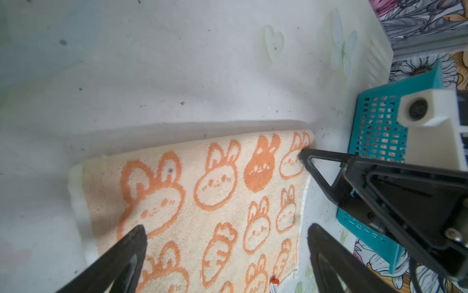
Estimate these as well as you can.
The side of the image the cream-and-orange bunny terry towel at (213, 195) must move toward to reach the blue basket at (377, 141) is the right.
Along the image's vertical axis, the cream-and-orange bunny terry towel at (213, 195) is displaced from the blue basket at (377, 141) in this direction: down.
